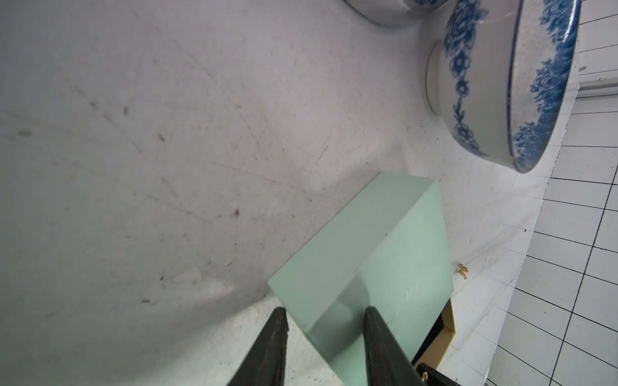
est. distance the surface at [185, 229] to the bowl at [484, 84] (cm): 13.7
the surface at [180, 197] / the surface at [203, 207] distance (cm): 0.8
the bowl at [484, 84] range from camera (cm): 9.7
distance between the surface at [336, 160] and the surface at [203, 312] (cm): 8.6
